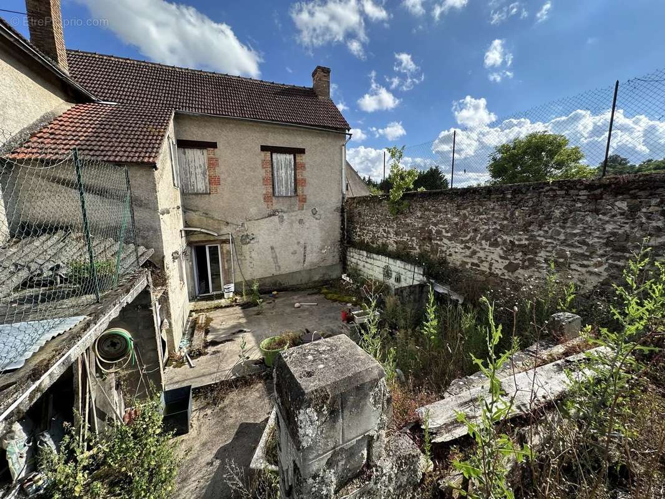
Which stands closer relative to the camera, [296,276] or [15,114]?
[15,114]

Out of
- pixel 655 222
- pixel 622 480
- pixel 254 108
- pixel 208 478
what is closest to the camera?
pixel 622 480

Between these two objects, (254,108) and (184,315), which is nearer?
(184,315)

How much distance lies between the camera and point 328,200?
10125 mm

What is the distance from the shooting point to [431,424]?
78.1 inches

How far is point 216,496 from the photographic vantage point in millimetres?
2719

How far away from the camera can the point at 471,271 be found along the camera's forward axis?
603 cm

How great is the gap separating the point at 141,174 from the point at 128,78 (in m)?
6.33

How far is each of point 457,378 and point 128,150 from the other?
21.0 feet

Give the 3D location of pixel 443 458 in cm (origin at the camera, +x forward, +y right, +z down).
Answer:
(192, 85, 160)

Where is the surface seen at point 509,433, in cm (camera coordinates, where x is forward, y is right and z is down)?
(194, 137, 142)

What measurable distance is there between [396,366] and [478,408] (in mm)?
1911

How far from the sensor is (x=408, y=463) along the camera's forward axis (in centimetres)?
146

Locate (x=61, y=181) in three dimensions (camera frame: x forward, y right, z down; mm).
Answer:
(4109, -4450, -1111)

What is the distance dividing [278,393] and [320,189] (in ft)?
29.7

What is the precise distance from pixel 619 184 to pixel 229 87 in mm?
11221

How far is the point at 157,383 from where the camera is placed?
4.12m

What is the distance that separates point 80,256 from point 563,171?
3051cm

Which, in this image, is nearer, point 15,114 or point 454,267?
point 15,114

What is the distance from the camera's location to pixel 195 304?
815 centimetres

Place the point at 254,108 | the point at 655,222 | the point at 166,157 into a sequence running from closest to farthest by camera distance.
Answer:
the point at 655,222 → the point at 166,157 → the point at 254,108

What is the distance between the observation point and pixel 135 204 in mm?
4543

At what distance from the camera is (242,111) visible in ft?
27.5
